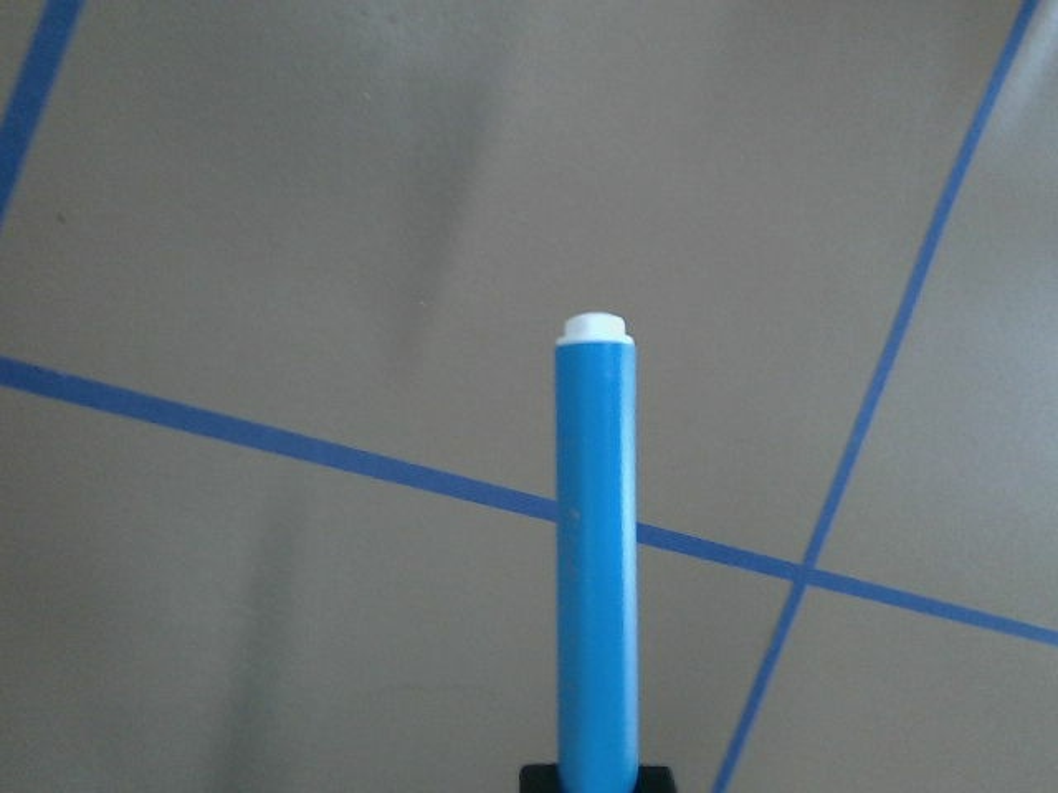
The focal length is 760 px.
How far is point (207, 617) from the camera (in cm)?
30.1
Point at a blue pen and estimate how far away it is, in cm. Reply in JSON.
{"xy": [592, 354], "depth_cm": 12.7}
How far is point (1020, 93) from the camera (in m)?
0.417
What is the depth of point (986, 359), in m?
0.442
